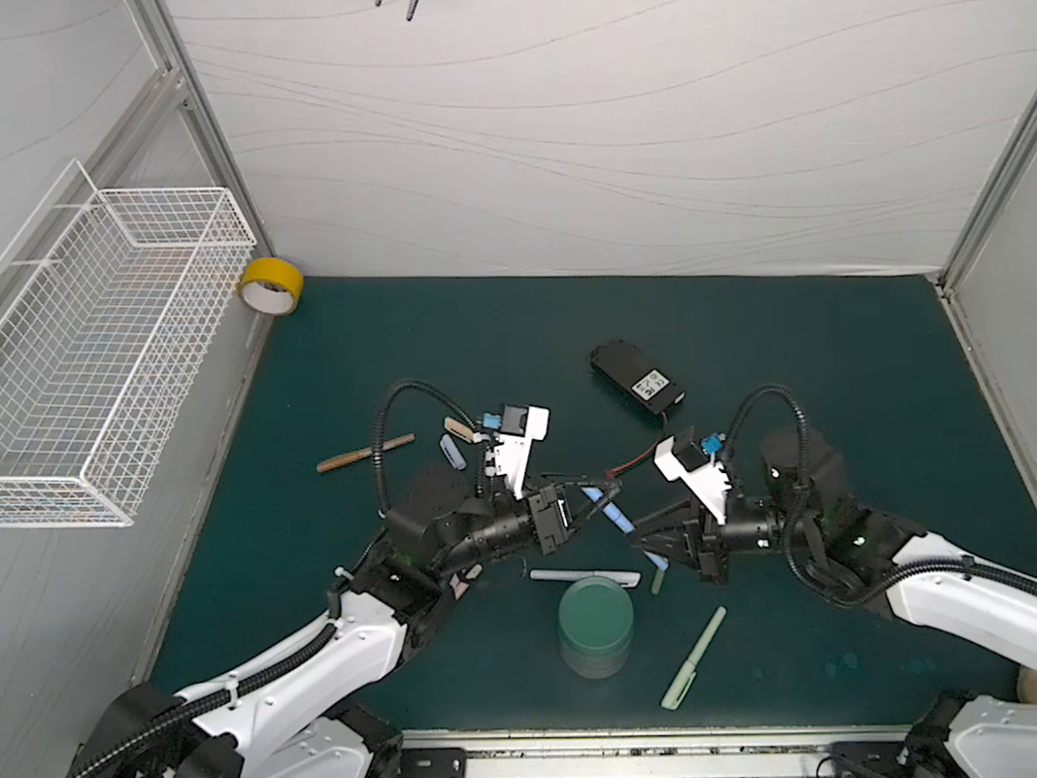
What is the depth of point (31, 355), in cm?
67.9
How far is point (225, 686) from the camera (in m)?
0.46
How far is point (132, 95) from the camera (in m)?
0.89
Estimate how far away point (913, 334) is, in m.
1.19
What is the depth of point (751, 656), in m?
0.83
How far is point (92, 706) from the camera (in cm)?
79.7
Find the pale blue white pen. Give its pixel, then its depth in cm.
(629, 579), 89.1 cm
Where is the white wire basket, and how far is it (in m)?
(52, 389), 0.696 m
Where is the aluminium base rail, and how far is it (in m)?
(762, 776), 0.771 m
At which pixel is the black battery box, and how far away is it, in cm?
(619, 363), 110.4 cm
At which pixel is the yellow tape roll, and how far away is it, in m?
(266, 288), 1.229 m
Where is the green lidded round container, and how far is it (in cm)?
(596, 616), 76.5 cm
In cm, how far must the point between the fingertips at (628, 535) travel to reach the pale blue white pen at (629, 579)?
16.8
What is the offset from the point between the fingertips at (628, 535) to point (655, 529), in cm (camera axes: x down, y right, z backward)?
-1.4, 2.6, 3.0
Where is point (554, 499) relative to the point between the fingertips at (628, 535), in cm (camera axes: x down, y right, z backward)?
-5.1, -7.5, 5.8
